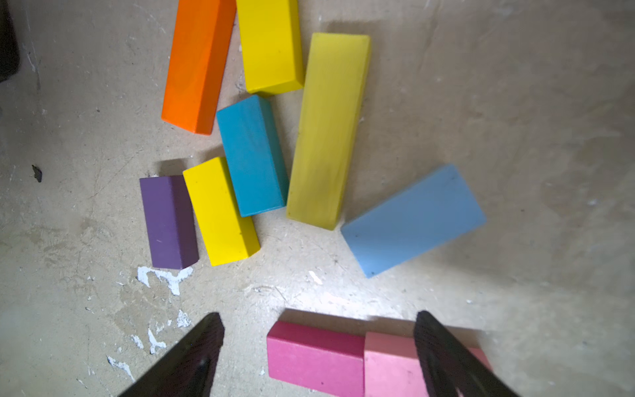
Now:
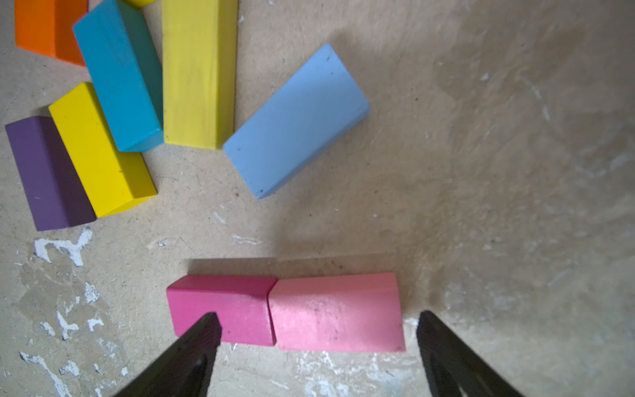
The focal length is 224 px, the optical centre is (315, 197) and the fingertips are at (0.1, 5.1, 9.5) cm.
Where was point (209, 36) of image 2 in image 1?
[341, 140]
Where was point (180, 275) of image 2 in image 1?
[271, 319]
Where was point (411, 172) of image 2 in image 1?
[509, 270]
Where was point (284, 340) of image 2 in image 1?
[372, 391]
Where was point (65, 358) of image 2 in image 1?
[148, 369]
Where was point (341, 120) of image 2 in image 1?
[459, 229]
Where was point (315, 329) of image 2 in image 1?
[405, 387]
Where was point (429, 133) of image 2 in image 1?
[531, 241]
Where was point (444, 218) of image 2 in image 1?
[537, 315]
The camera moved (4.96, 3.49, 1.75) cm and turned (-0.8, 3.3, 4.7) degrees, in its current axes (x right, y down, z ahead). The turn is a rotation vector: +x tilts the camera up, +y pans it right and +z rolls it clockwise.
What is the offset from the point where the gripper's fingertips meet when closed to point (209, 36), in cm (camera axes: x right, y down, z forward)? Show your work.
Match in image 1: (341, 140)
Lens distortion: small
With the camera's turn undone = (341, 140) rotated by (0.8, -3.3, -4.7) degrees = (323, 136)
Disparity in x = 323 - 209 = 114 px
Pixels from centre = 323 - 315 = 8 px
Depth = (focal length · move right - pixels from centre · move ahead) / disparity = (224 · 4.96 - 8 · 1.75) / 114 = (1111.04 - 14) / 114 = 1097.04 / 114 = 9.6 cm
Right of the camera ≈ -4.6 cm
Down from the camera ≈ -6.5 cm
From the fingertips = (right, down, depth) - fingertips = (-4.6, -6.5, 9.6) - (0.1, 5.1, 9.5) = (-4.7, -11.6, 0.1) cm
Between the fingers? no
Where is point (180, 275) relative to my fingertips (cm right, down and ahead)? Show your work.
Match in image 1: (271, 319)
Lens distortion: small
With the camera's turn undone = (271, 319) rotated by (0.8, -3.3, -4.7) degrees = (268, 320)
Disparity in x = 268 - 180 = 88 px
Pixels from centre = 268 - 315 = -47 px
Depth = (focal length · move right - pixels from centre · move ahead) / disparity = (224 · 4.96 - (-47) · 1.75) / 88 = (1111.04 - (-82.25)) / 88 = 1193.29 / 88 = 13.6 cm
Right of the camera ≈ -8.3 cm
Down from the camera ≈ 4.4 cm
From the fingertips = (right, down, depth) - fingertips = (-8.3, 4.4, 13.6) - (0.1, 5.1, 9.5) = (-8.4, -0.7, 4.1) cm
Between the fingers? no
